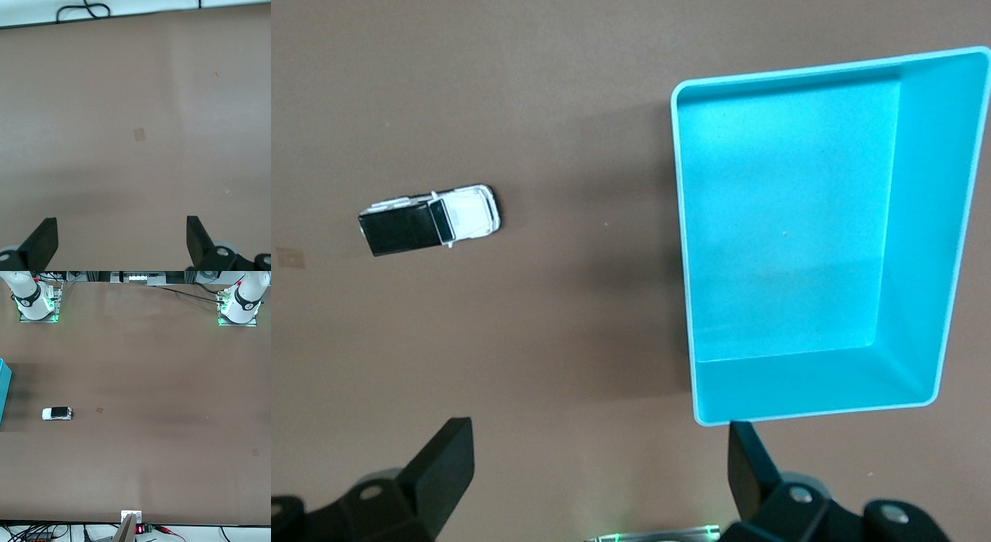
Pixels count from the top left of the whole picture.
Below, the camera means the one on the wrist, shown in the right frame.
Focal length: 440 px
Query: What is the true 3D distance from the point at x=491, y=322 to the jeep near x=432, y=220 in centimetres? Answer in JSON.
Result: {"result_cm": 14.4}
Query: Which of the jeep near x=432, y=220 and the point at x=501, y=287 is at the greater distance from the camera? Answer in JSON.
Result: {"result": "point at x=501, y=287"}
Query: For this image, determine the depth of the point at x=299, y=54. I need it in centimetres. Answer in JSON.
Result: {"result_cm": 40.7}
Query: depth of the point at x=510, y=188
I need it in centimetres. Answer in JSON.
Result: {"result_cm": 45.3}
